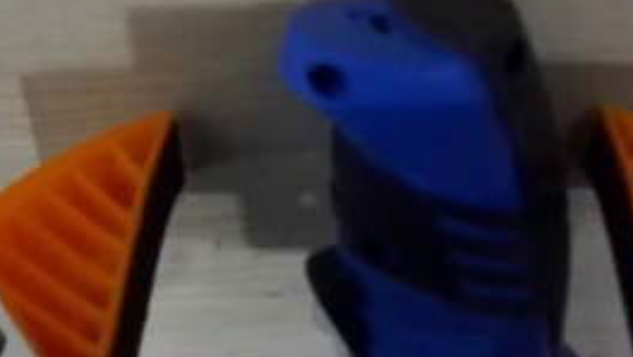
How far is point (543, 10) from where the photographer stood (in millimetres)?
179

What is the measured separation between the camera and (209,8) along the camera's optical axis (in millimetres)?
182

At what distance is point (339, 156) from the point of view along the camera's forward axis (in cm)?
18.2

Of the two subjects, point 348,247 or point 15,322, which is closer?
point 15,322

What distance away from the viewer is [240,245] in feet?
0.728

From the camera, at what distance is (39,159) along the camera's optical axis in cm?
20.8

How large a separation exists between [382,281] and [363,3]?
0.187ft

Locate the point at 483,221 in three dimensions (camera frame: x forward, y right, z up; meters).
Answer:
(0.172, 0.033, -0.008)

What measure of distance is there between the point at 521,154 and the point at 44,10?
10.3 cm

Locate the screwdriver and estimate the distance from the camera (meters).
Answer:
[442,283], 0.160 meters

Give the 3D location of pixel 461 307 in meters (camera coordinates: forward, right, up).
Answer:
(0.165, 0.027, -0.024)

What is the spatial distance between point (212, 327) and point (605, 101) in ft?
0.388

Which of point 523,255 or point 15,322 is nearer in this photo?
point 15,322

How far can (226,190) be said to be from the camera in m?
0.211

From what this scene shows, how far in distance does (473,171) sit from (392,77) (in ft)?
0.084

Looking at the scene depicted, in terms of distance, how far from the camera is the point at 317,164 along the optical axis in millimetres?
205

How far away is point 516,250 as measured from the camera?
169 millimetres
